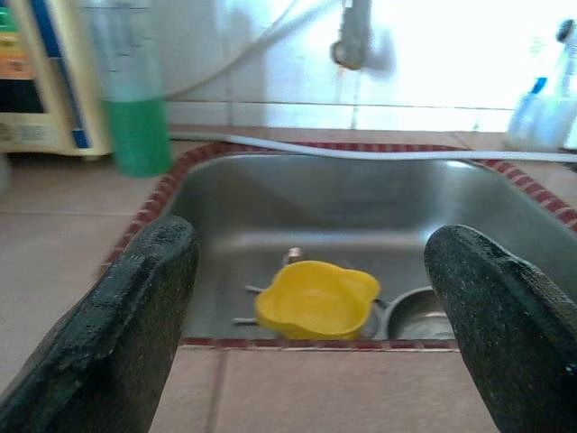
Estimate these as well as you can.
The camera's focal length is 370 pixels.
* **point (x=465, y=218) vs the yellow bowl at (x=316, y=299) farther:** point (x=465, y=218)
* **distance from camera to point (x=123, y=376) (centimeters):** 6.0
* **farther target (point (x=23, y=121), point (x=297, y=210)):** point (x=297, y=210)
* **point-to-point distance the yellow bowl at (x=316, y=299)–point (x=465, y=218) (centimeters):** 23.9
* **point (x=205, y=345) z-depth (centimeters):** 20.8
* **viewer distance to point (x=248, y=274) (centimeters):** 48.5
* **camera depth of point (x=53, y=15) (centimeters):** 31.8
